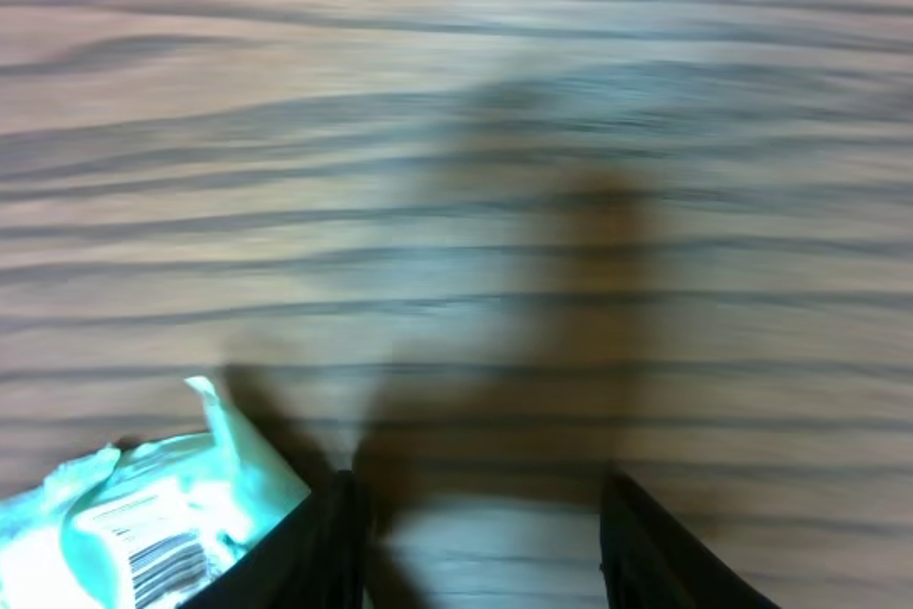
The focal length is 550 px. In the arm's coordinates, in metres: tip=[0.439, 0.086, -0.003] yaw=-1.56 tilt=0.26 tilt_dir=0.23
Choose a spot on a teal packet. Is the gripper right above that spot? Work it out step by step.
Teal packet: pixel (146, 516)
Spot straight below the gripper: (495, 492)
Error right in the image ≈ -0.060 m
Error up in the image ≈ -0.002 m
Image right, in the arm's axes = (cos(yaw), sin(yaw)) = (cos(-1.56), sin(-1.56)) = (0.011, -1.000)
Image up, in the arm's axes = (-sin(yaw), cos(yaw)) = (1.000, 0.011)
Move = error right · image right + error up · image up = -0.060 · (0.011, -1.000) + (-0.002) · (1.000, 0.011) = (-0.003, 0.060) m
Goal = tip + move = (0.439, 0.086) + (-0.003, 0.060) = (0.436, 0.146) m
Length of the move = √((-0.003)² + 0.060²) = 0.060 m
Lined up (within 0.02 m)? 0.060 ≥ 0.02, so no
